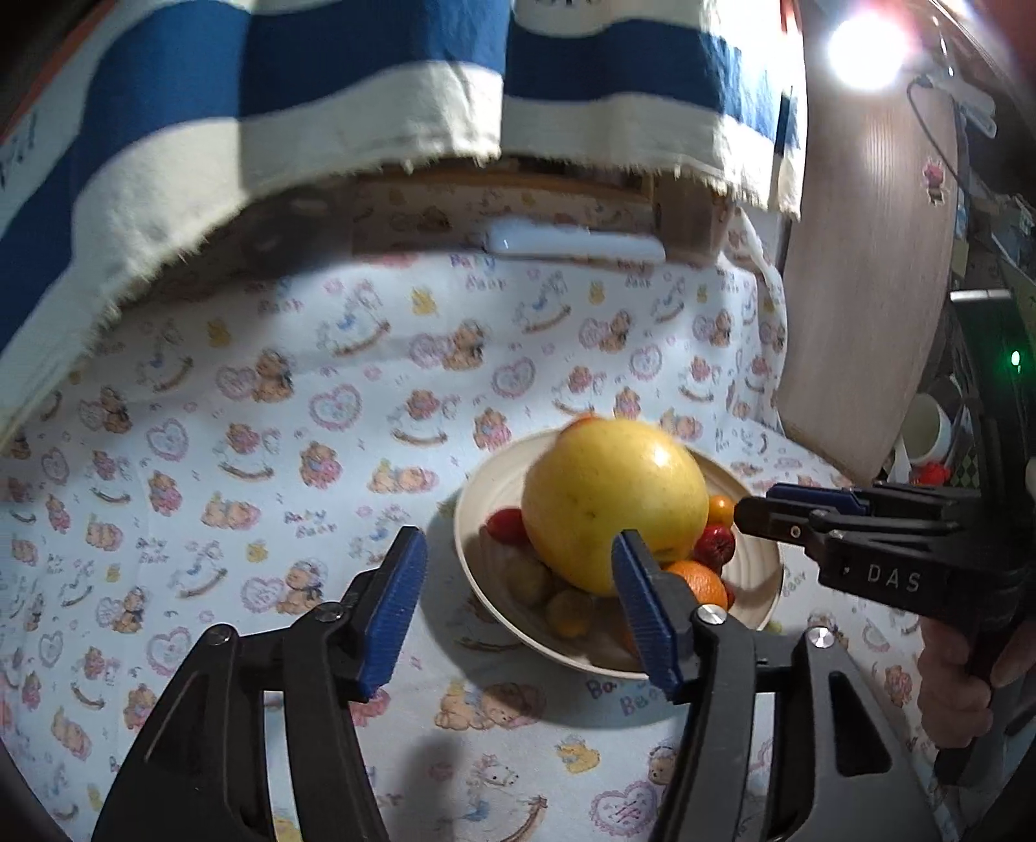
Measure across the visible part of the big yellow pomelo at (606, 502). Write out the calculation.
Actual size: about 8.3 cm
Opposite edges: (531, 541), (694, 458)
Size in the image = sqrt((694 - 531)^2 + (541 - 458)^2) = 183 px
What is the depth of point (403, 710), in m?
0.140
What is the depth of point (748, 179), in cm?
21.8
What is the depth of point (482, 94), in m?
0.148
